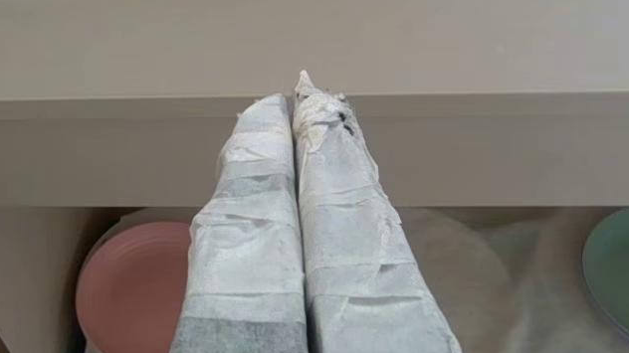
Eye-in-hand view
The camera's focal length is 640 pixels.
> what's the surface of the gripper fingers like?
They're covered in wrinkled, overlapping strips of whitish tape, with a frayed tip on the right one.
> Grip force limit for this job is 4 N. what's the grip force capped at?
It's capped at 4 N.
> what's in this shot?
Two tape-wrapped gripper fingers point at the edge of a pale surface, with round plate-like items in the open space below it.
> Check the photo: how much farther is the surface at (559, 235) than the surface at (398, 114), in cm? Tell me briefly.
47.2 cm farther.
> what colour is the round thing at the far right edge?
Muted green
